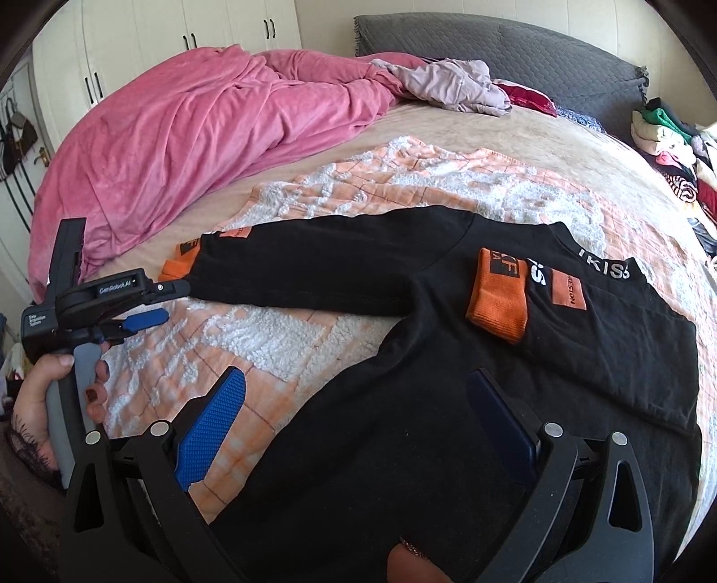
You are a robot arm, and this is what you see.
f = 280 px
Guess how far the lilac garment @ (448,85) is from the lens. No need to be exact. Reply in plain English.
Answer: The distance between the camera and the lilac garment @ (448,85) comes out to 749 mm.
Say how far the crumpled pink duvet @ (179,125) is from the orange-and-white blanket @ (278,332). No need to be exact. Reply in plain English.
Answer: A string stretched from the crumpled pink duvet @ (179,125) to the orange-and-white blanket @ (278,332) would measure 409 mm.
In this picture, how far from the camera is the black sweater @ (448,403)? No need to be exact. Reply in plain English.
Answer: As far as I can tell, the black sweater @ (448,403) is 162 mm from the camera.
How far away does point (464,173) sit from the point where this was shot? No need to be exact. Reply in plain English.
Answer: Along the camera's viewing axis, point (464,173) is 397 mm out.
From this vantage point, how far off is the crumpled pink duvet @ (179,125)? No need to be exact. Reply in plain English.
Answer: The z-distance from the camera to the crumpled pink duvet @ (179,125) is 332 mm.
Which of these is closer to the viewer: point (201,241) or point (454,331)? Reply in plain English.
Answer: Of point (201,241) and point (454,331), the one in front from the camera's view is point (454,331).
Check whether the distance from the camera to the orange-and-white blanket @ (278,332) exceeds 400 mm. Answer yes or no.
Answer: No
